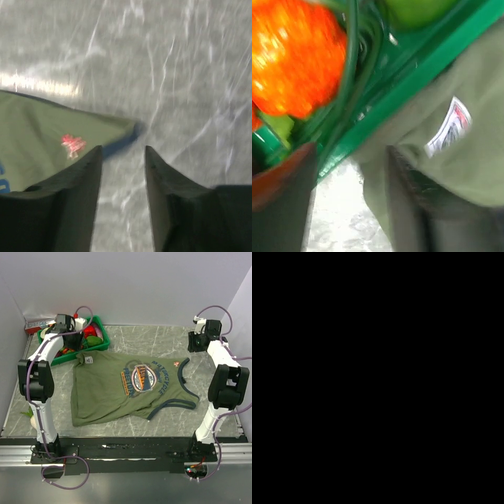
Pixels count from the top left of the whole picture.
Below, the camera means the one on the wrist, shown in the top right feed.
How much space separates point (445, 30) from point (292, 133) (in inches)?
5.40

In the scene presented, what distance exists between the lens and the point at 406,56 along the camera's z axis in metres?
0.221

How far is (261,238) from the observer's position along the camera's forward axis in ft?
0.212

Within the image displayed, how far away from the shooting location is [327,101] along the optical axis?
7.67 inches

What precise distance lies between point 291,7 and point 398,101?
84mm

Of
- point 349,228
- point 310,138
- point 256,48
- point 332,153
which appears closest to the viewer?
point 256,48

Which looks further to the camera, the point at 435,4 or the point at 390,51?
the point at 390,51

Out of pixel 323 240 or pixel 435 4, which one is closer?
pixel 435 4

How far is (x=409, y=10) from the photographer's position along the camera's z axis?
0.160 metres

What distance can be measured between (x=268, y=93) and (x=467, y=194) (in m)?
0.170

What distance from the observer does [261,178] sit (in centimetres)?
9.4

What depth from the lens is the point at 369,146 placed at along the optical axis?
0.241m

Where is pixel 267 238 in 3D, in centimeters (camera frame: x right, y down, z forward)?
(-2.7, 2.8, 6.9)

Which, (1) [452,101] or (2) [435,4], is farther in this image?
(1) [452,101]

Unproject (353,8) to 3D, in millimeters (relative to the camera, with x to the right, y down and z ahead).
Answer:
(-14, -65, 153)

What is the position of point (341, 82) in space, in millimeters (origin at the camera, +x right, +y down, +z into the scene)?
(-22, -26, 166)

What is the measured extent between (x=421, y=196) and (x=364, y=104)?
0.153m

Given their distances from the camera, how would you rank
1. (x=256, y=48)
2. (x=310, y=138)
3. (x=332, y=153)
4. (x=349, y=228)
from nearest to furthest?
(x=256, y=48), (x=332, y=153), (x=310, y=138), (x=349, y=228)

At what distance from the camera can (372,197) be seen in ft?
0.837

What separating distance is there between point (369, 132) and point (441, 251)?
13.0cm

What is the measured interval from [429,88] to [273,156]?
0.144 m

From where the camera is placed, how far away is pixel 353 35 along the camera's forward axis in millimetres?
154

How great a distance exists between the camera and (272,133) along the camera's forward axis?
0.241m
